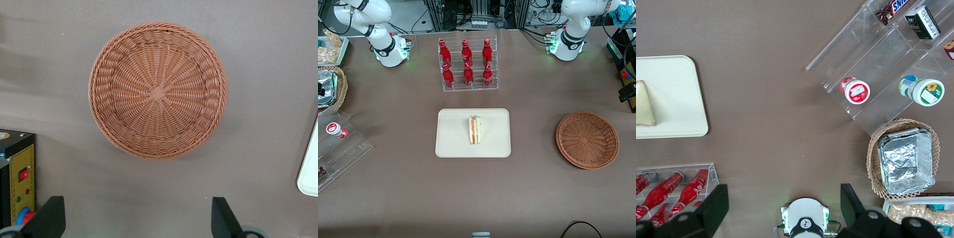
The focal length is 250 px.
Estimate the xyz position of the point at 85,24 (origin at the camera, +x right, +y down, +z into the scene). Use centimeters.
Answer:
(-16.4, -21.4, 56.1)

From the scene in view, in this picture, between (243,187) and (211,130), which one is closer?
(211,130)

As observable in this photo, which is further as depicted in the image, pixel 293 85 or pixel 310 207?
pixel 310 207

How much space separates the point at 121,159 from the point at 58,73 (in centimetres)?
25.9

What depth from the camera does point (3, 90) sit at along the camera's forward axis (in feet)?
2.00

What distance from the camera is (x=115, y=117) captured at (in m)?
0.58

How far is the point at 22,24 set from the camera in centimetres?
57.0

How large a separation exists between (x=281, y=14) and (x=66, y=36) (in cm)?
47.6

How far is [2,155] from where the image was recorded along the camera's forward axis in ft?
1.69

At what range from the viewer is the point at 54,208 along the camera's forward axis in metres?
0.13

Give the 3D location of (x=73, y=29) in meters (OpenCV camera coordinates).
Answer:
(-0.194, -0.202, 0.565)

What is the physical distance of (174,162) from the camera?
2.036ft

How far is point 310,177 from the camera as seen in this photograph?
0.60m

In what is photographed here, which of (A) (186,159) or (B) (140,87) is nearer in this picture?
(B) (140,87)

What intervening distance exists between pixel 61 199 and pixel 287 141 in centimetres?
57.1

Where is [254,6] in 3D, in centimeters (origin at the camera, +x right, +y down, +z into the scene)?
(20.3, -23.8, 52.8)

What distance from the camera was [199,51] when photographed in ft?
1.71

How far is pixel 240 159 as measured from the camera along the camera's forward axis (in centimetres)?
60.7

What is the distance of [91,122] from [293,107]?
0.48 m

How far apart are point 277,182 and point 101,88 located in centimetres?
48.1

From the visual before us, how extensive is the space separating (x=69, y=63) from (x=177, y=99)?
0.27 meters
